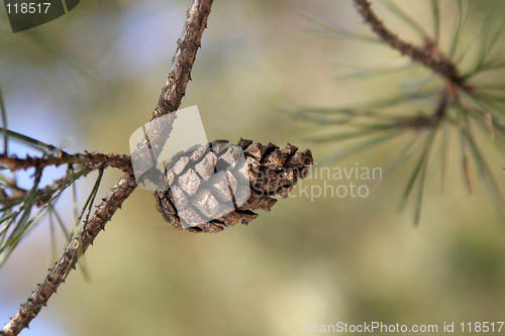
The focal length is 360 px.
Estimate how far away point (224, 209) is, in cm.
10.8
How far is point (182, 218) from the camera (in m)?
0.11
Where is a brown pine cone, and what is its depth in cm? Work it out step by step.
Pixel: (227, 183)
Opposite edges: (157, 205), (310, 158)
Span in the image = √((310 − 157)² + (205 − 158)²) = 160 px
Real span ≈ 4.8 cm
Depth = focal length × real span ÷ span in the image = 360 × 4.8 ÷ 160 = 10.8 cm
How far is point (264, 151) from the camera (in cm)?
10.8
